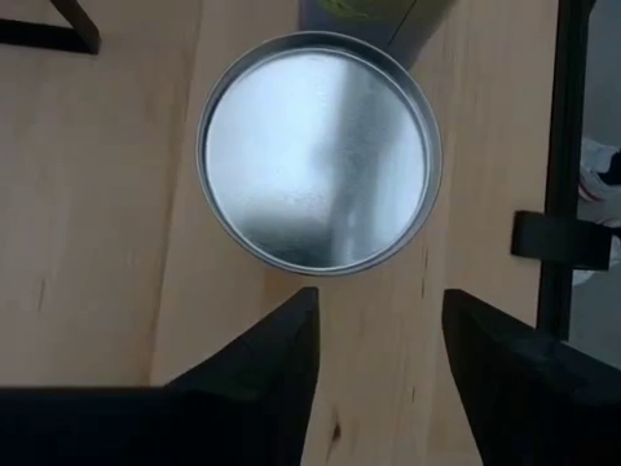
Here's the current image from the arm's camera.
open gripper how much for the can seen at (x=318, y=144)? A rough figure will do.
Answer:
3 inches.
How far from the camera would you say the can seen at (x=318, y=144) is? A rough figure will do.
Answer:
5 inches.
